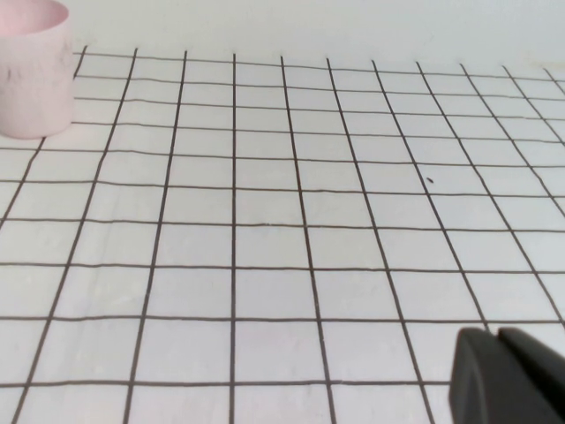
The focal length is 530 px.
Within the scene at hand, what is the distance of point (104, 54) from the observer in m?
0.548

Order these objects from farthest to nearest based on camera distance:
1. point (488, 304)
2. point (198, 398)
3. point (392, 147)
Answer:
point (392, 147)
point (488, 304)
point (198, 398)

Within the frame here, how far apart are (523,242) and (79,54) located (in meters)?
0.447

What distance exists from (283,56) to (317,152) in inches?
6.50

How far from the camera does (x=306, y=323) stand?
0.326 meters

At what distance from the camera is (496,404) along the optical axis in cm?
8.2

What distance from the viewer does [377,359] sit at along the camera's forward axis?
1.027 feet

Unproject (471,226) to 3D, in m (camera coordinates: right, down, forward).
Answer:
(0.150, 0.007, 0.409)

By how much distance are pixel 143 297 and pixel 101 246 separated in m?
0.053

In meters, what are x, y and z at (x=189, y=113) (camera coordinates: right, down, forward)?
(-0.079, -0.096, 0.488)

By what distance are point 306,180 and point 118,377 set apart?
8.47 inches

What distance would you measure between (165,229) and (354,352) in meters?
0.155

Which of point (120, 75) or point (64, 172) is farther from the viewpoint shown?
point (120, 75)

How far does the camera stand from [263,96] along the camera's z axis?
520mm

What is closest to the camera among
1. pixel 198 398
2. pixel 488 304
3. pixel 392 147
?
pixel 198 398

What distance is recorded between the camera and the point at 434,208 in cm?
42.2

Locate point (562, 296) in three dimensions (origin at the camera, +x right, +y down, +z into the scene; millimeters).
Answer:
(195, 53, 366)

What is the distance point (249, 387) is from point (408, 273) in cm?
14.0

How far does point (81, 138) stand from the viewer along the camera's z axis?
0.444m

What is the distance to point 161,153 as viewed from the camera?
44.0 cm

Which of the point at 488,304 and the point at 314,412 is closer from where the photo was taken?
the point at 314,412

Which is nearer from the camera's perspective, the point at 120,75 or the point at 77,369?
the point at 77,369

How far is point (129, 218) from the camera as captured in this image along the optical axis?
0.381m
